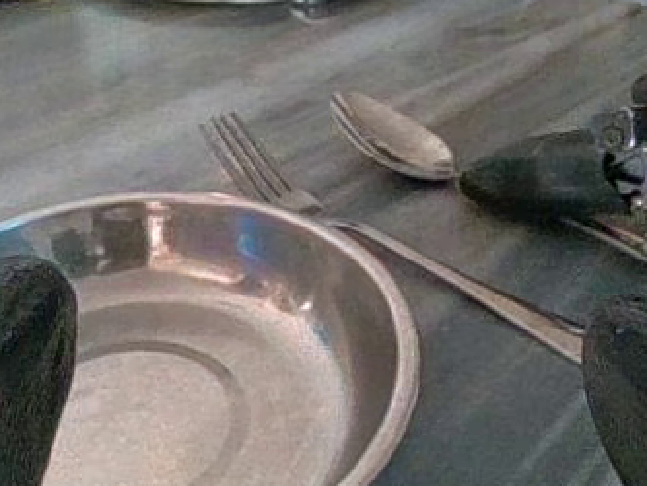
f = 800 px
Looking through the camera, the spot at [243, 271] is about 25.3 cm away.
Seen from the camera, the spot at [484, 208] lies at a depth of 31.6 cm.
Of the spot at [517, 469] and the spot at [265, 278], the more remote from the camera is the spot at [265, 278].
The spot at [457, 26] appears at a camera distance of 51.6 cm.
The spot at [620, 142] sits 24.5 cm from the camera.
